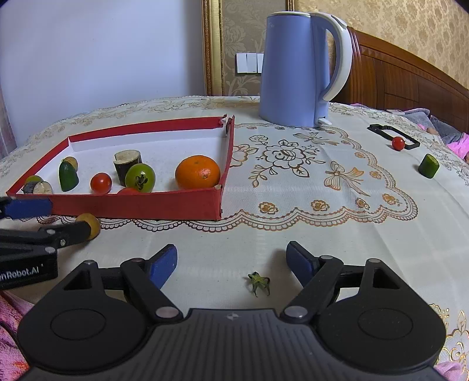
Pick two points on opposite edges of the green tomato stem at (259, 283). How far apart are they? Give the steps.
True size ≈ 1.3 cm
Endpoints: (251, 286), (270, 281)
Size in pixels = √((270 - 251)² + (286 - 281)²) = 20 px
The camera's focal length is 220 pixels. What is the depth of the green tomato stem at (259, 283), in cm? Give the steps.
Distance = focal length · true size / size in pixels = 220 · 1.3 / 20 = 14.3 cm
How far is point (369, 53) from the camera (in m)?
0.742
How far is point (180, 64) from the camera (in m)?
0.821
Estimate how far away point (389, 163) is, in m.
0.274
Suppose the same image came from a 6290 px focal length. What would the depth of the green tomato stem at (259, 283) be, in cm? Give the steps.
Distance = focal length · true size / size in pixels = 6290 · 1.3 / 20 = 408.9 cm
